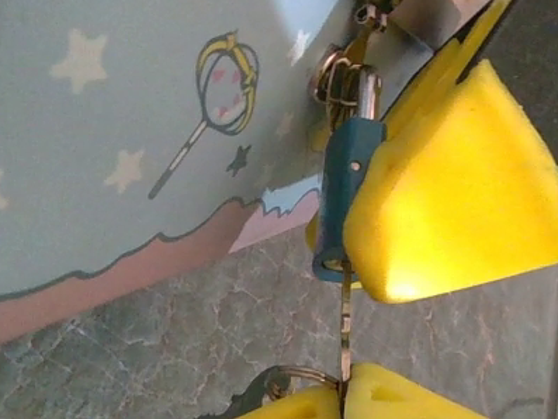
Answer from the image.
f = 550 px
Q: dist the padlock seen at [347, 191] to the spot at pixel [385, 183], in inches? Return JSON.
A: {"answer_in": 0.5}
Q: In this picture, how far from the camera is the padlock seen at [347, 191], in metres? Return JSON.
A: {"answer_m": 0.098}
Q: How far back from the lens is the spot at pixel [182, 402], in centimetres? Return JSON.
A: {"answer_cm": 19.8}
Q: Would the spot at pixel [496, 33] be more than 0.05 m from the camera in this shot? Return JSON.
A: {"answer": true}
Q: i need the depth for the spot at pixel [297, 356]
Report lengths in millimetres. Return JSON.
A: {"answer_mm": 248}
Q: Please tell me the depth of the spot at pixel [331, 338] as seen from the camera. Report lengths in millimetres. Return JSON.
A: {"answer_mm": 269}
